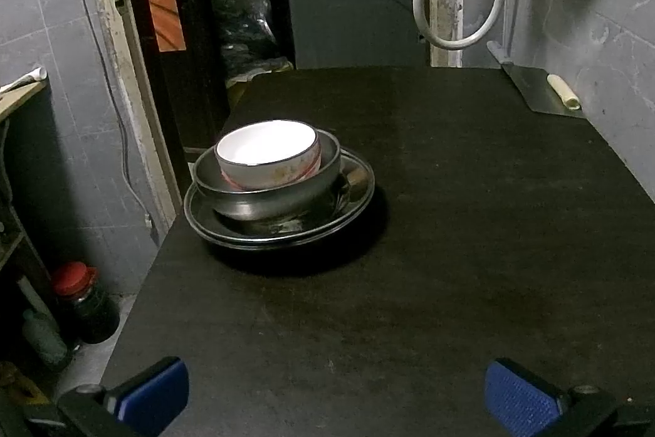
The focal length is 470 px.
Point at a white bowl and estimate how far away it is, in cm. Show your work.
Location: (276, 152)
Edge pixels: (219, 164), (319, 144)
Span in pixels = √((319 - 219)² + (164 - 144)²) = 102 px
Real span ≈ 8.3 cm
Depth = focal length · real span / span in pixels = 470 · 8.3 / 102 = 38.2 cm
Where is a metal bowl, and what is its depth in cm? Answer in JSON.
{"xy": [287, 200], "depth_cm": 36.0}
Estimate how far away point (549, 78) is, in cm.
62.9
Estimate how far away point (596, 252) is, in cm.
35.8
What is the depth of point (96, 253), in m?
1.326
